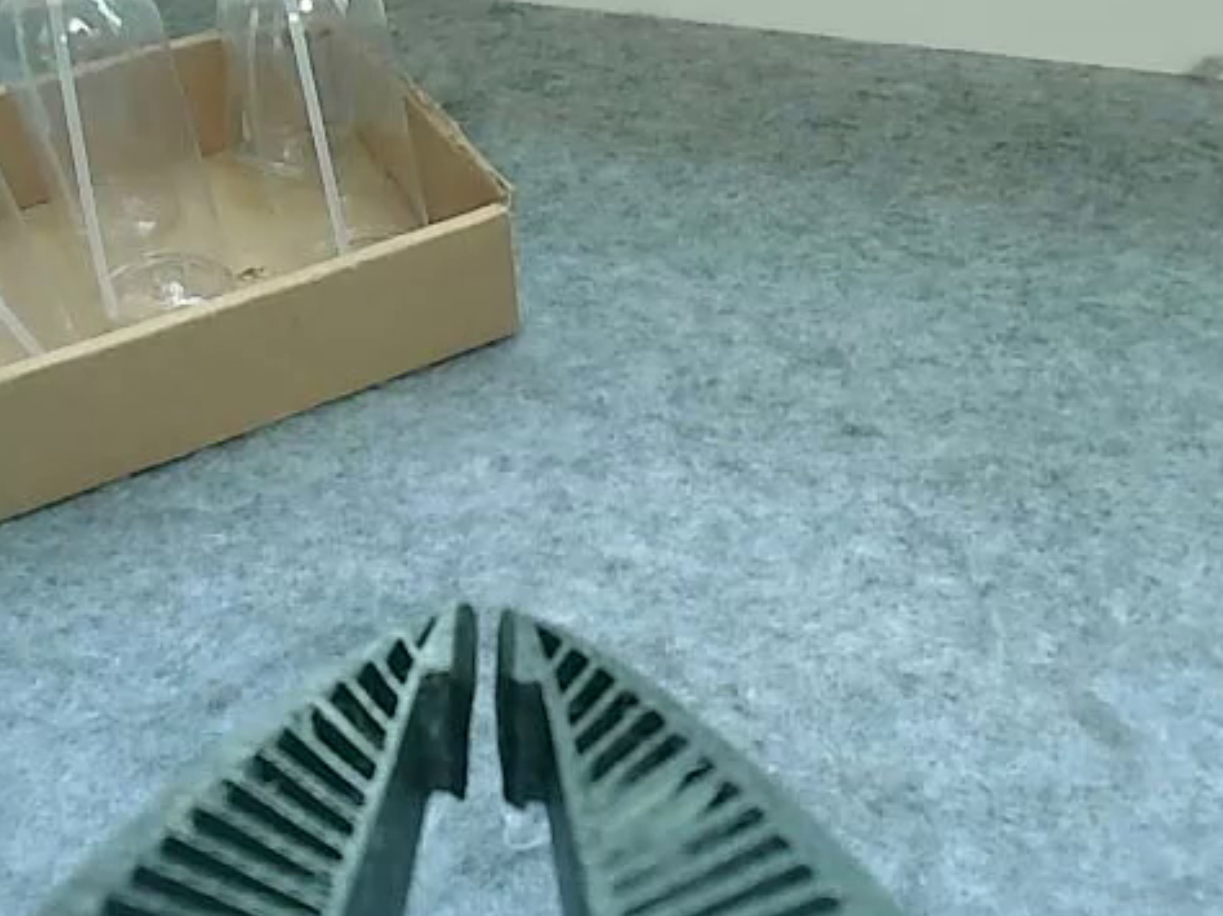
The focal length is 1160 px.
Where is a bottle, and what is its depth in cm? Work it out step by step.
Pixel: (81, 50)
Edges: (0, 79), (162, 25)
Span in pixels = √((162 - 0)² + (79 - 25)²) = 171 px
Physical span ≈ 4.2 cm
Distance from the camera = focal length · physical span / span in pixels = 1160 · 4.2 / 171 = 28.5 cm
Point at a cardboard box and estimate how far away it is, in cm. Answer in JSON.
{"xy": [29, 434], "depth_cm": 26.5}
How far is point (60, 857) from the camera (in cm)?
21.4
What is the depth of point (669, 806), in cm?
9.1
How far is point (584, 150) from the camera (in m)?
0.388
